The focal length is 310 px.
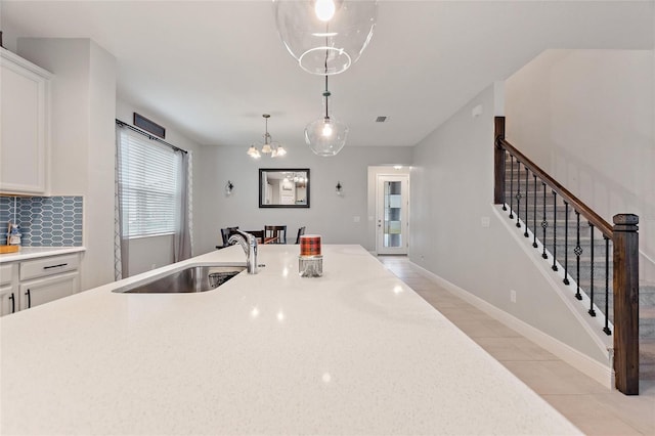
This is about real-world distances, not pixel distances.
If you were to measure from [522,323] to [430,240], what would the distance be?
8.85 feet

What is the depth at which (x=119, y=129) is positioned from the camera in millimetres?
3787

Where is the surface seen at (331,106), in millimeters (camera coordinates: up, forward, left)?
(1452, 4074, -47)

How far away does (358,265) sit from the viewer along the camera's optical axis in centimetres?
174

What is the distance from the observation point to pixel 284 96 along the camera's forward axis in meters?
3.79

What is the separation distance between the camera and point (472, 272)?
3.98m

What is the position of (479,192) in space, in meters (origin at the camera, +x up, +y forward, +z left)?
(0.30, 3.74, -1.82)

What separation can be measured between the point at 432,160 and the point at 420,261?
2.00 metres

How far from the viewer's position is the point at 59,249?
97.1 inches

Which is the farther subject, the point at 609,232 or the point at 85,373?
the point at 609,232

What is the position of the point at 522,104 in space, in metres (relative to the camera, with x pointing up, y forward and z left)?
(1.60, 4.42, -2.77)

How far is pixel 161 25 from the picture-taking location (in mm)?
2393

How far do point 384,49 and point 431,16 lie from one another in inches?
20.1

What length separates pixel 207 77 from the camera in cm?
327

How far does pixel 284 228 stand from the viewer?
5.77 m

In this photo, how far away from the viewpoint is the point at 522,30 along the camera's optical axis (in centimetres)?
244

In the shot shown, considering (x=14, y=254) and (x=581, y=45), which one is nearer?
(x=14, y=254)

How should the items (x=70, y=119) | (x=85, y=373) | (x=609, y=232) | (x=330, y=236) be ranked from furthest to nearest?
(x=330, y=236)
(x=70, y=119)
(x=609, y=232)
(x=85, y=373)

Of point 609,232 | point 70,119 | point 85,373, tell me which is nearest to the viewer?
point 85,373

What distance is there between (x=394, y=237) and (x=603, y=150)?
5.68 m

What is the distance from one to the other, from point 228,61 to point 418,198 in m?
4.41

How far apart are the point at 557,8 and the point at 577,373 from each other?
2579 millimetres

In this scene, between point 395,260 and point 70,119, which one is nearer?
point 70,119
